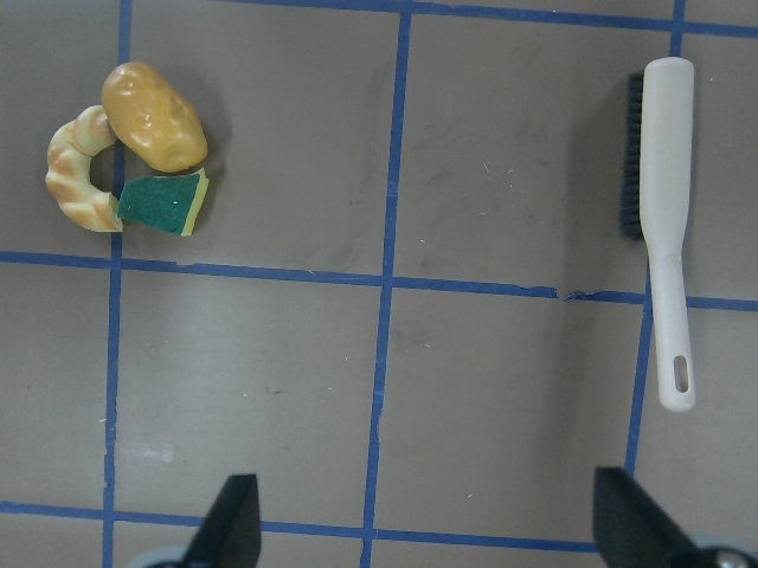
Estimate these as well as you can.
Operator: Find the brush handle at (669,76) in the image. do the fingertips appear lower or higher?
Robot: Lower
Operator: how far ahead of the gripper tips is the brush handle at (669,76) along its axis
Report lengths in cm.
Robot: 28.5 centimeters
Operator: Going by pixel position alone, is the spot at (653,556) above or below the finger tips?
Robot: Below
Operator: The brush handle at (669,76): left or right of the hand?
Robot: Right
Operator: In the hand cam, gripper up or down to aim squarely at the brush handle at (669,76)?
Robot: Up
